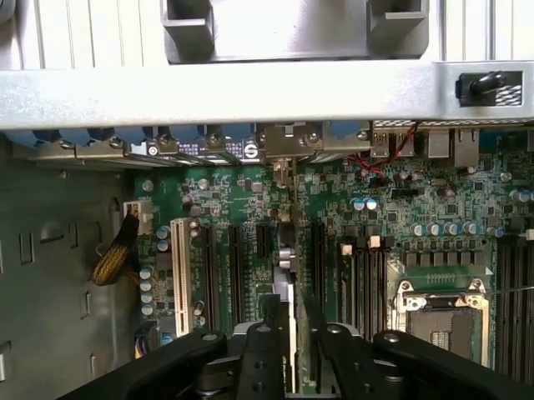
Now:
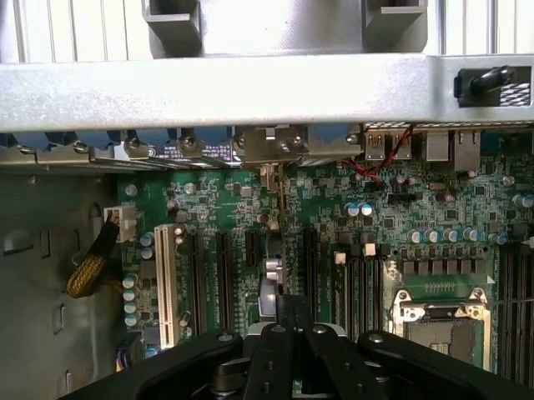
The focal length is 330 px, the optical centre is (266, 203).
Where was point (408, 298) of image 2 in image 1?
[410, 289]
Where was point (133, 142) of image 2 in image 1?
[163, 138]
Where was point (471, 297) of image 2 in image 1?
[471, 287]
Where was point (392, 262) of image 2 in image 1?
[395, 254]
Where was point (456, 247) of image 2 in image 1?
[456, 240]
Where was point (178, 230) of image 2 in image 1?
[193, 223]
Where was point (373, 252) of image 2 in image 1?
[378, 245]
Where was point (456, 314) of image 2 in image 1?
[456, 304]
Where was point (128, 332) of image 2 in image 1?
[145, 321]
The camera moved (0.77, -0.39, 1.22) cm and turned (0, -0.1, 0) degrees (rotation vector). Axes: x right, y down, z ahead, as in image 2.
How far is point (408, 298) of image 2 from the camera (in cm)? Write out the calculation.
Same point in image 1: (410, 289)
Lens distortion: small
Corrected for the turn = (410, 289) rotated by (0, 0.1, 0) degrees = (411, 289)
Shift in y = 289 − 298 = -9 px, too small to triangulate
Estimated depth ≈ 23.8 cm
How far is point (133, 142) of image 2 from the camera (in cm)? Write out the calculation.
Same point in image 1: (163, 138)
Lens distortion: small
Corrected for the turn = (163, 138) rotated by (0, 0.1, 0) degrees = (164, 138)
Shift in x = 164 − 133 = 31 px
Pixels from centre = 164 − 266 = -102 px
Depth = (focal length × move right − pixels from centre × move ahead) ÷ shift = (330 × 0.77 − (-102) × 1.22) ÷ 31 = (254.1 − (-124.44)) ÷ 31 = 378.54 ÷ 31 = 12.2 cm
